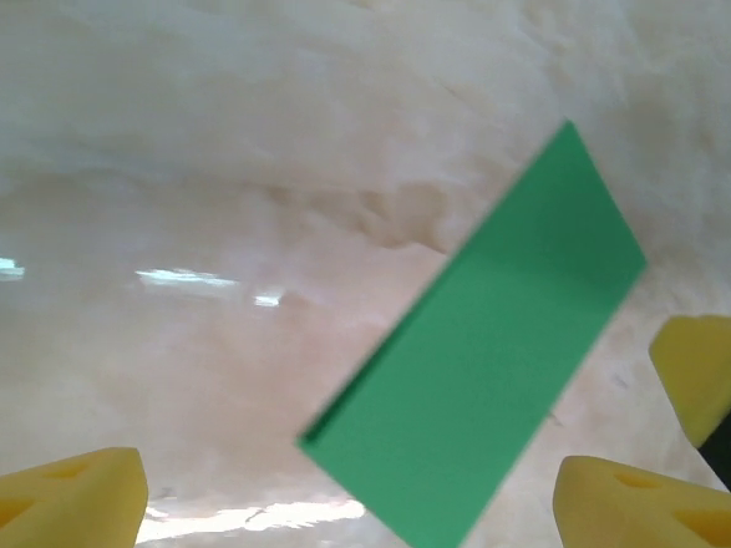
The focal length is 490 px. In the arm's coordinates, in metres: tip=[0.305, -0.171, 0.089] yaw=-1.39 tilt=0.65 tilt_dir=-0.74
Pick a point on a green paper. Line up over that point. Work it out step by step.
Green paper: pixel (426, 430)
Going straight down, the gripper lands at: (226, 383)
Offset right in the picture ≈ 0.082 m
Offset up in the picture ≈ -0.029 m
Picture right, in the arm's axes = (cos(yaw), sin(yaw)) = (cos(-1.39), sin(-1.39)) = (0.180, -0.984)
Picture up, in the arm's axes = (-sin(yaw), cos(yaw)) = (0.984, 0.180)
Move = offset right × picture right + offset up × picture up = 0.082 × (0.180, -0.984) + (-0.029) × (0.984, 0.180) = (-0.014, -0.086) m
Goal = tip + move = (0.305, -0.171) + (-0.014, -0.086) = (0.291, -0.257) m
Distance to move = √((-0.014)² + (-0.086)²) = 0.087 m
Lined up to begin with (within 0.02 m)? 0.087 ≥ 0.02, so no
